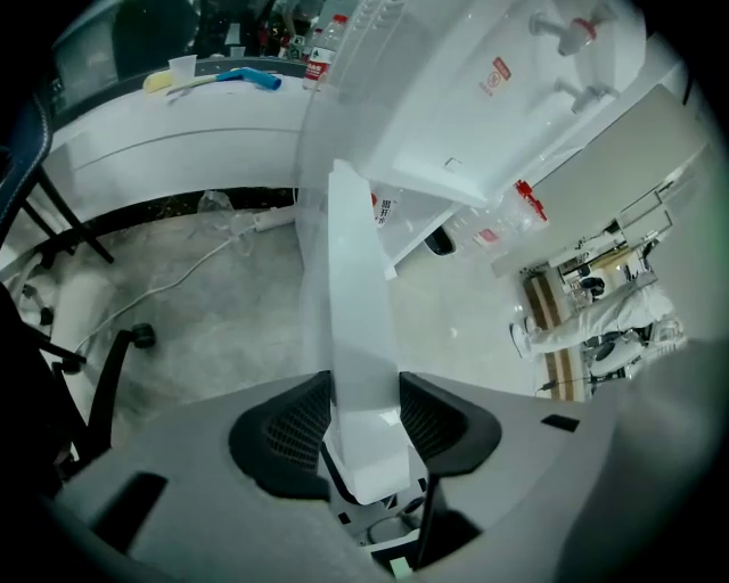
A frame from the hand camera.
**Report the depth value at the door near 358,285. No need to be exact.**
5 inches

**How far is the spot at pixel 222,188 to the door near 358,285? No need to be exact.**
24 inches

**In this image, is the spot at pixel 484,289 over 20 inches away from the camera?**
Yes

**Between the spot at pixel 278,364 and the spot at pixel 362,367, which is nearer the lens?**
The spot at pixel 362,367

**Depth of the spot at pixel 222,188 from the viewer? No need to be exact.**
16 inches

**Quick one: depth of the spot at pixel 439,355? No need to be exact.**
24 inches

